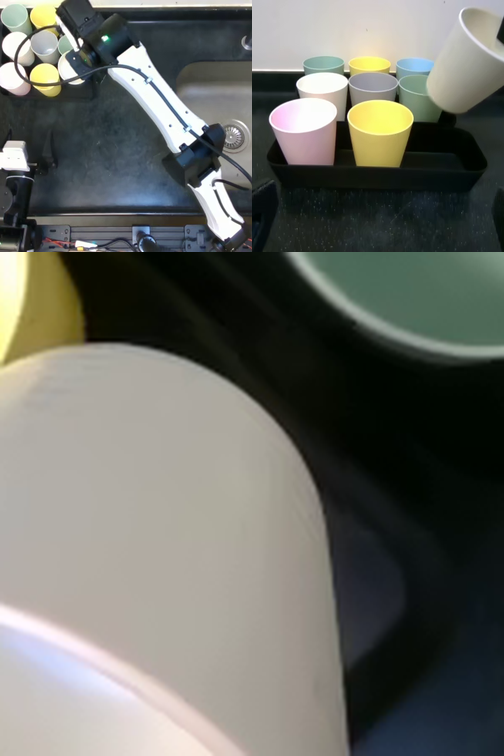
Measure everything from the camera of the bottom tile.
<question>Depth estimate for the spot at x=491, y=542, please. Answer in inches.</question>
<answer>Approximately 10.1in.</answer>
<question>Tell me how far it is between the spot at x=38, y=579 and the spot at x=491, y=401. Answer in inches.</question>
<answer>That's roughly 7.8in.</answer>
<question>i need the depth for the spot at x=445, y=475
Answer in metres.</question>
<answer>That's 0.258m.</answer>
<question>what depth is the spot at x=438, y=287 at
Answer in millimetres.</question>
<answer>That's 259mm.</answer>
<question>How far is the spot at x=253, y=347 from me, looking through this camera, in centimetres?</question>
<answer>The camera is 26.3cm from the spot at x=253, y=347.</answer>
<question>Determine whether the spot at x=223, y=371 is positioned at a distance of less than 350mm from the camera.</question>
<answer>yes</answer>
